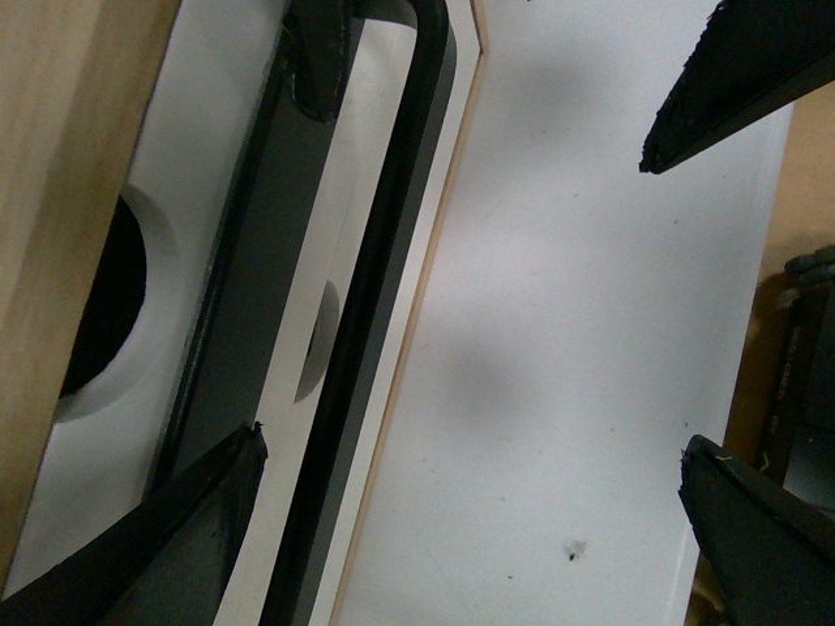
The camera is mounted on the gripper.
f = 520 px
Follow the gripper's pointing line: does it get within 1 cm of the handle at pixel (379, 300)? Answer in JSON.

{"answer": false}

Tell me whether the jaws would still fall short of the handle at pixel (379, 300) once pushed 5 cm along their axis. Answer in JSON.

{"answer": false}

